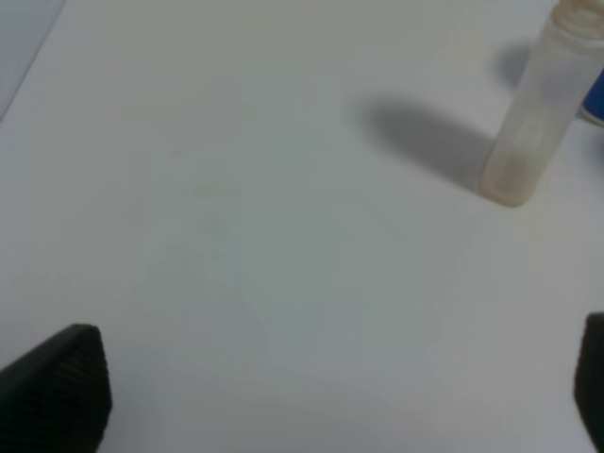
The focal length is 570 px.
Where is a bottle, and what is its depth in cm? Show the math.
Position in the image: (538, 113)
Edges: (518, 86), (576, 114)
Span in the image = sqrt((576 - 518)^2 + (114 - 86)^2) = 64 px
Actual span: about 4.1 cm
Depth = focal length * actual span / span in the image = 570 * 4.1 / 64 = 36.5 cm
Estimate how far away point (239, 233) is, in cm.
40.9
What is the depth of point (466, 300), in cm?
38.5
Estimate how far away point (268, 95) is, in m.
0.503
